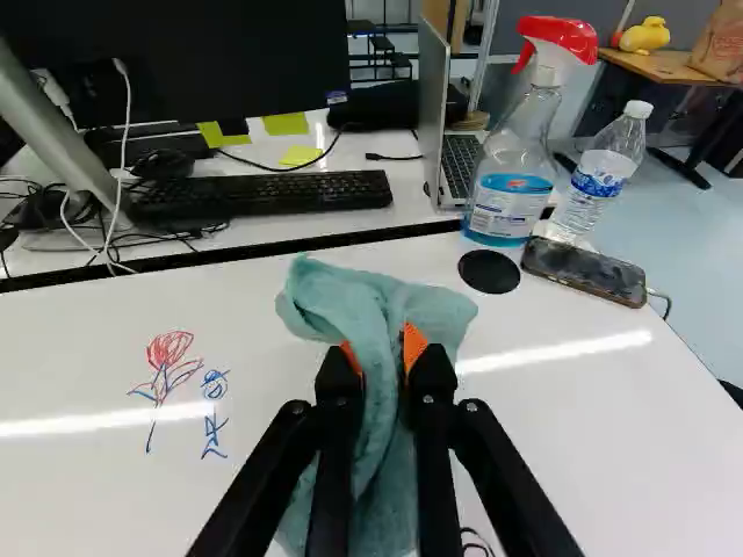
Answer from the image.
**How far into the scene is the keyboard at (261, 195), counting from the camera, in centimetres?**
48.4 centimetres

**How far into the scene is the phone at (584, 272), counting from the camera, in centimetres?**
39.8 centimetres

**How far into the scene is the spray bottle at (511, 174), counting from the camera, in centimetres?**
36.0 centimetres

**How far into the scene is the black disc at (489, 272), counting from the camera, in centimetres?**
41.3 centimetres

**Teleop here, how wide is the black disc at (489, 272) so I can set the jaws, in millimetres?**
90 millimetres

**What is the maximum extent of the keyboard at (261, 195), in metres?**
0.439 metres

